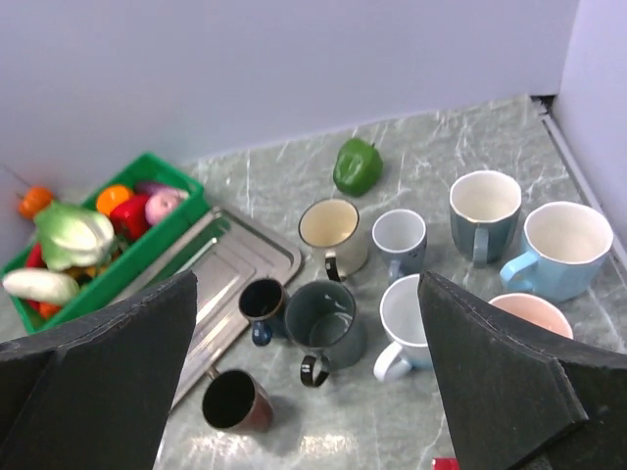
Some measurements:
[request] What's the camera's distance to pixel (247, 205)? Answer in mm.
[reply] The camera is 745mm from pixel (247, 205).
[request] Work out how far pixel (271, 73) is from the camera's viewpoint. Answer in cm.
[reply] Somewhere near 71.6cm.
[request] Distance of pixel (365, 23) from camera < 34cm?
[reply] No
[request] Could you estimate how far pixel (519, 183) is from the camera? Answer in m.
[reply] I'd estimate 0.597m.
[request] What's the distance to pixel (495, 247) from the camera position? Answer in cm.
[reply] Maybe 48.3cm.
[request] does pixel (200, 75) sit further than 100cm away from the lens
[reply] No
